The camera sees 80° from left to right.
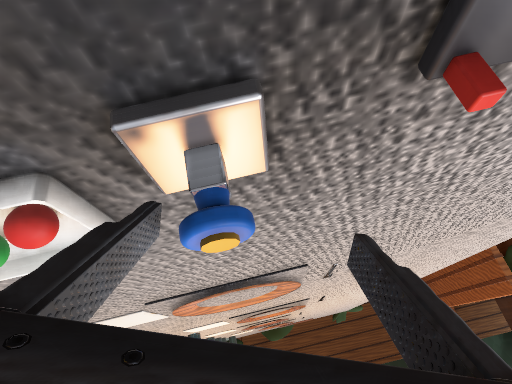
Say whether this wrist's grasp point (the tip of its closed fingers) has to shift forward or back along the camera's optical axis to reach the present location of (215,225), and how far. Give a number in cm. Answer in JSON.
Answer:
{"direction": "back", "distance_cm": 4.0}

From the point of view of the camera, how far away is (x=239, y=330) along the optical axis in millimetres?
2518

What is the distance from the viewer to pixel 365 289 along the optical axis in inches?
6.83

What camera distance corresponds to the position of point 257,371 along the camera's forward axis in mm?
66

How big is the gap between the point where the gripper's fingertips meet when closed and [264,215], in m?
0.18

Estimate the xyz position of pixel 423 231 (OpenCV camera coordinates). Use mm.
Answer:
(371, 87, 679)

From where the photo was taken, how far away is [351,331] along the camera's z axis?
6.79 meters

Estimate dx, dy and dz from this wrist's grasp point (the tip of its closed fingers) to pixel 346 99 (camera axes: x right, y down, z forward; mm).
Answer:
(65, -95, 14)

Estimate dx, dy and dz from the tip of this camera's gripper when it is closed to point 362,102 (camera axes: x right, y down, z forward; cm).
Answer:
(7.9, -9.5, 2.2)

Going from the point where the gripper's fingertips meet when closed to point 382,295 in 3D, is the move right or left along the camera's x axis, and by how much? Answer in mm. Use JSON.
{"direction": "right", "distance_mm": 63}

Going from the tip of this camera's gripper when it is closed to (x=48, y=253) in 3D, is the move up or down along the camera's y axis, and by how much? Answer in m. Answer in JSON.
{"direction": "down", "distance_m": 0.036}

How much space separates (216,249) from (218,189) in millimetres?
37

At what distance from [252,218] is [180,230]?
0.04 metres

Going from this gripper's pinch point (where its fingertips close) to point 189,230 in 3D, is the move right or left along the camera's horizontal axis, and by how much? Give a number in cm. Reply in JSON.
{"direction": "left", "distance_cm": 3.7}

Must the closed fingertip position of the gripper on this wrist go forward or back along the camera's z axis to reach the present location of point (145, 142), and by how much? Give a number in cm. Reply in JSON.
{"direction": "back", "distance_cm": 2.0}

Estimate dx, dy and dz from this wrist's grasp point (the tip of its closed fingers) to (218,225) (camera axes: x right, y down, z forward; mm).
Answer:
(-21, -10, -40)

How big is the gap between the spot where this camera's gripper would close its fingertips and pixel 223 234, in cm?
3.8

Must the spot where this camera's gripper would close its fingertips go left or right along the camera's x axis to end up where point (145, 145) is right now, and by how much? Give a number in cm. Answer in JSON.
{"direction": "left", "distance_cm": 6.9}

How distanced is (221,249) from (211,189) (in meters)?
0.04

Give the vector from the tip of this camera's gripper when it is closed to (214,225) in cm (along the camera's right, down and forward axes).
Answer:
(-2.3, -1.0, -4.0)
